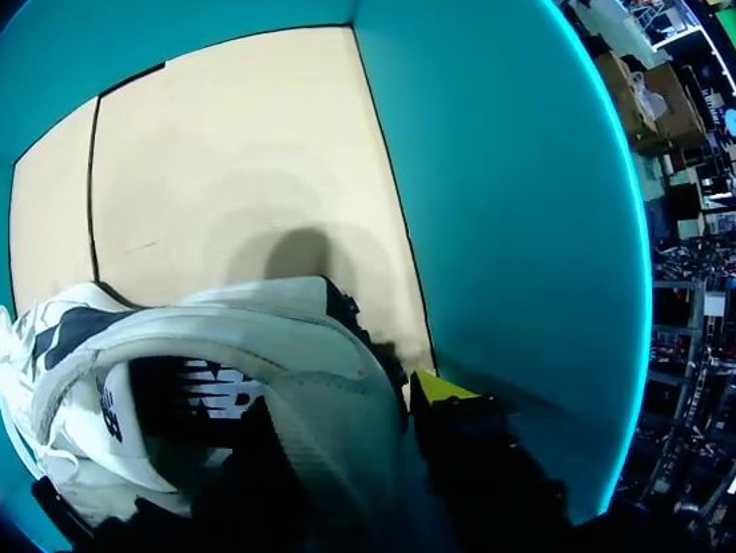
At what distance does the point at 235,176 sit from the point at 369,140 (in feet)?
0.274

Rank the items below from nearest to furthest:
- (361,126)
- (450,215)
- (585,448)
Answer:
(585,448) < (450,215) < (361,126)

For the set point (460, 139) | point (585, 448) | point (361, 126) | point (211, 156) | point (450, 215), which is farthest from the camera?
point (361, 126)

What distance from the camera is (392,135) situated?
151mm

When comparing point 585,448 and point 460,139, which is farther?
point 460,139

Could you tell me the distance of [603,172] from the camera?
0.044 metres

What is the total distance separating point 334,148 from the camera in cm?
15.7

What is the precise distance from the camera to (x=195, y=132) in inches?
5.35

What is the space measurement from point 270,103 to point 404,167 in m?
0.095

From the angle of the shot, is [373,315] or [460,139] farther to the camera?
[373,315]

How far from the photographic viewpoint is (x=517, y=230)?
80 millimetres

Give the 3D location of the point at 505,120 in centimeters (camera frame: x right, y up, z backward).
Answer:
(4.1, 4.7, -6.8)

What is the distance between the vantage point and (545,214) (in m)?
0.067

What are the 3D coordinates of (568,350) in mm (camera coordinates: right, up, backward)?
(60, -23, -67)

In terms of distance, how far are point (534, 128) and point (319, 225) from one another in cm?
12.2

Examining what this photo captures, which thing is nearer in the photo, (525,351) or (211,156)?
(525,351)

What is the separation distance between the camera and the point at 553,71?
45 mm

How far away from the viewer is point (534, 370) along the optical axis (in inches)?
3.31

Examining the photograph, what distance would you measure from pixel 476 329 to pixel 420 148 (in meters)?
0.089

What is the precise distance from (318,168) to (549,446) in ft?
0.589

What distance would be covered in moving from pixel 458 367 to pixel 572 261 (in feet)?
0.325

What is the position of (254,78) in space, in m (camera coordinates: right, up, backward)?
(-0.076, 0.129, -0.142)

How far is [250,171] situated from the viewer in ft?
0.480
